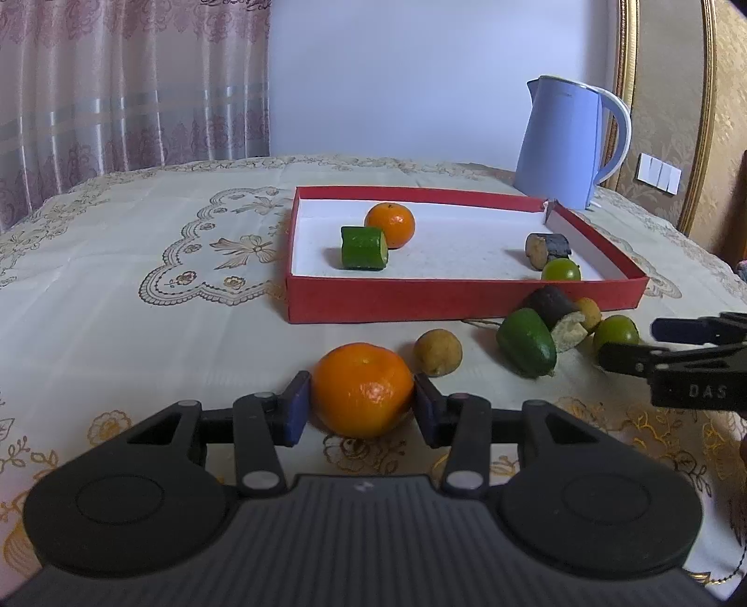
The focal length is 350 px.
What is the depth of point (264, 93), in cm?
115.5
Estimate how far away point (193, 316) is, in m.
0.212
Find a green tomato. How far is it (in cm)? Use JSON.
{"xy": [561, 269], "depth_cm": 24.3}
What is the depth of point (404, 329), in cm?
21.6
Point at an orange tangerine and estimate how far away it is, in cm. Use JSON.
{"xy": [363, 388], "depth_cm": 12.6}
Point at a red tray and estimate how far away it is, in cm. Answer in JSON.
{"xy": [449, 296], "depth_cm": 21.3}
